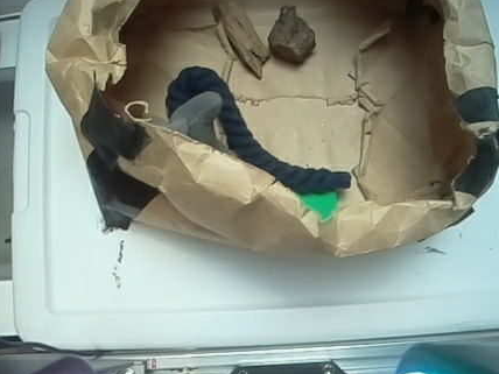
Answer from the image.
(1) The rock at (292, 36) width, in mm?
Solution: Somewhere near 35 millimeters.
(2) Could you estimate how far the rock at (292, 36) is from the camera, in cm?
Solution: Approximately 28.3 centimeters.
